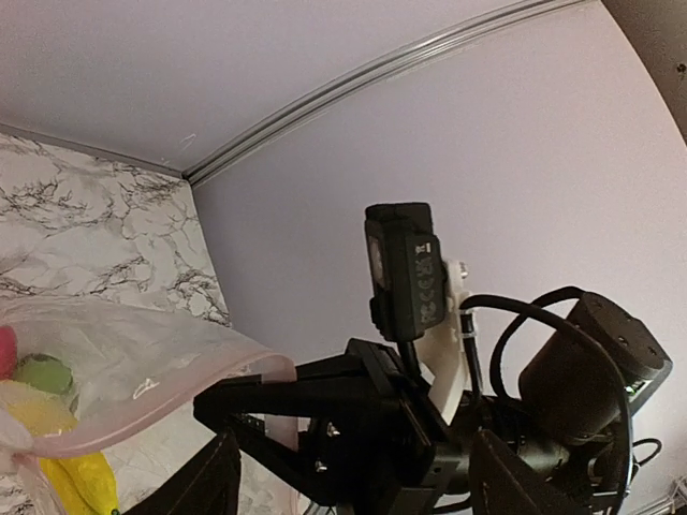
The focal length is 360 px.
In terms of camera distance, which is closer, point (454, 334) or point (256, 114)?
point (454, 334)

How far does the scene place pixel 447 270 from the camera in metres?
0.13

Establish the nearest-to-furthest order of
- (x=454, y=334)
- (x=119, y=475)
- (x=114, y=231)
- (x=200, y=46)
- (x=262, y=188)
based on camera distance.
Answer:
1. (x=454, y=334)
2. (x=119, y=475)
3. (x=200, y=46)
4. (x=114, y=231)
5. (x=262, y=188)

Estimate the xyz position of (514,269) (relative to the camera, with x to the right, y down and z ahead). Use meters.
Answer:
(0.272, 0.009, 0.559)

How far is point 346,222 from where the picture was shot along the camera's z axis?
63.7cm

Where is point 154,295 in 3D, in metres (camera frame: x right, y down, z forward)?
(-0.298, 0.047, 0.496)

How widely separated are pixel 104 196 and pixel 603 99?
863mm

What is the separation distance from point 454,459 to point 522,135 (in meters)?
0.59

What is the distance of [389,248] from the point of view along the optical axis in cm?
13.0

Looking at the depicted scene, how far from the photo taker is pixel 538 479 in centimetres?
6.2

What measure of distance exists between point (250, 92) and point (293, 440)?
568 millimetres

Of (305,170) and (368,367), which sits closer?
(368,367)

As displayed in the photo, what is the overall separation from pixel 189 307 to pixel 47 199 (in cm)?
28.9

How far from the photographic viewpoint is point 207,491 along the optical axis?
7.1 centimetres

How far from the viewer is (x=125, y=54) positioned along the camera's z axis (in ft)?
1.14

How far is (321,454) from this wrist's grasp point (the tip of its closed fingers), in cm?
5.8

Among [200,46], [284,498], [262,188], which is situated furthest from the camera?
[262,188]

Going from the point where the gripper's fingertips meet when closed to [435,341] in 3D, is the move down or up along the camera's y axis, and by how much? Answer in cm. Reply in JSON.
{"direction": "up", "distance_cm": 2.1}

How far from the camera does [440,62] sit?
0.59 m

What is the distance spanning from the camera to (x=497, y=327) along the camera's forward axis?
555 mm

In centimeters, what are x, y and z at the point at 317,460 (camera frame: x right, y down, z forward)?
(-1.4, 8.6, 14.3)

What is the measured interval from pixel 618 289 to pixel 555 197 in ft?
0.65

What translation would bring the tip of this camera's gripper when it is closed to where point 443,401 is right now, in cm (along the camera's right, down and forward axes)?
(3.7, 0.3, 4.4)

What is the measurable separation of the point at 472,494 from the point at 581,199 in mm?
595

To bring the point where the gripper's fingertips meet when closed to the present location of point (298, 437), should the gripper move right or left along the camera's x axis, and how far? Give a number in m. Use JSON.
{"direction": "left", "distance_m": 0.025}

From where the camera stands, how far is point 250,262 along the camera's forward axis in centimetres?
68.9

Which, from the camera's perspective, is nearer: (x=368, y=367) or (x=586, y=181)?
(x=368, y=367)
